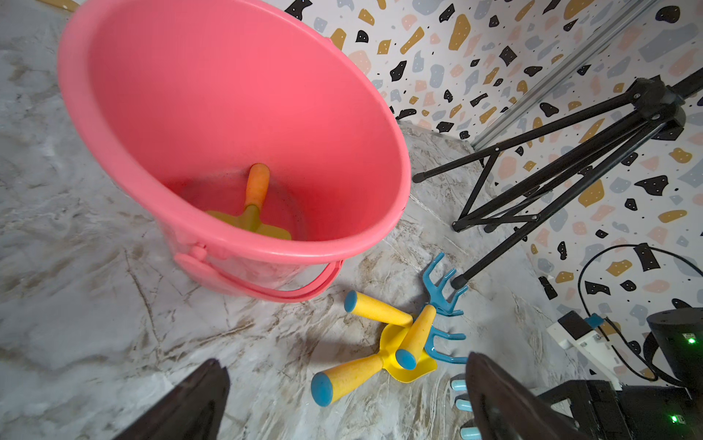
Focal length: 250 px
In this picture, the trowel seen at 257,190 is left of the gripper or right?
left

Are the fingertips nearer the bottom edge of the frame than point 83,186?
yes

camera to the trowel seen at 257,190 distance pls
approximately 26.9 centimeters

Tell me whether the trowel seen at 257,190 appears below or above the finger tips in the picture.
above

